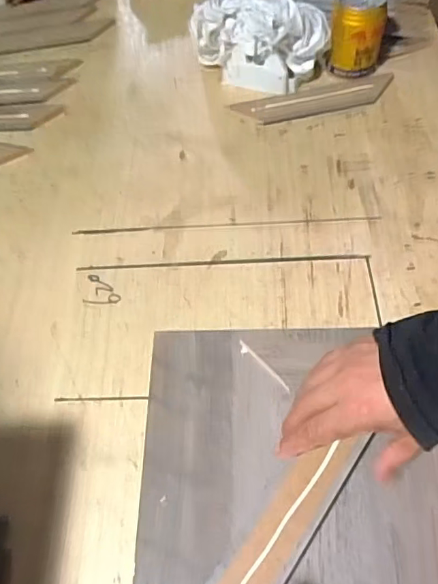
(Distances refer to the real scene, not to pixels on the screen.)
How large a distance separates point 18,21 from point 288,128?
0.481 m

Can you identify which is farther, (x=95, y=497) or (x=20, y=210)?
(x=20, y=210)

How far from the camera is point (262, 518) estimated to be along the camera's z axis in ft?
1.158

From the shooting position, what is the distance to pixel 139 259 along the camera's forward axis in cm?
52.8

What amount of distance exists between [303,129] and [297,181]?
0.088 metres

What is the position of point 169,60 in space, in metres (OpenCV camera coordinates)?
(-0.074, -0.336, 0.740)

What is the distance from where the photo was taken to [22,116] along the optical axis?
26.12 inches

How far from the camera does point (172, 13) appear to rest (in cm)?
80.1

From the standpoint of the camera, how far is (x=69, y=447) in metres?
0.417

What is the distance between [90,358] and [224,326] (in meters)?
0.134

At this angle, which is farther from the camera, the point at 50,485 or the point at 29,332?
the point at 29,332

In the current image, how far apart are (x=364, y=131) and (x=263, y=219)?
179 millimetres

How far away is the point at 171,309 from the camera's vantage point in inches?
19.35

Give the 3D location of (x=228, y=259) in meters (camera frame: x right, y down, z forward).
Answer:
(0.010, -0.034, 0.524)

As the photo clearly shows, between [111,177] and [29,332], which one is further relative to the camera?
[111,177]

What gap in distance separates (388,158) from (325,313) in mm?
230

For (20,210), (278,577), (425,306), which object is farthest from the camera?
(20,210)

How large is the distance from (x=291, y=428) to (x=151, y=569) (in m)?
0.153

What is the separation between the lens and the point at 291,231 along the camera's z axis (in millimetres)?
542

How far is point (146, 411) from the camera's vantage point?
429 millimetres

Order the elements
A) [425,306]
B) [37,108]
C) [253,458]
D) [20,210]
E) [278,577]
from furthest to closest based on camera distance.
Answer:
[37,108] → [20,210] → [425,306] → [253,458] → [278,577]

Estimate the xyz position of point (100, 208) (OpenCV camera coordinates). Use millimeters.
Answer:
(-139, -95, 573)

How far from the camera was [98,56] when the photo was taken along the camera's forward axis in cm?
74.1
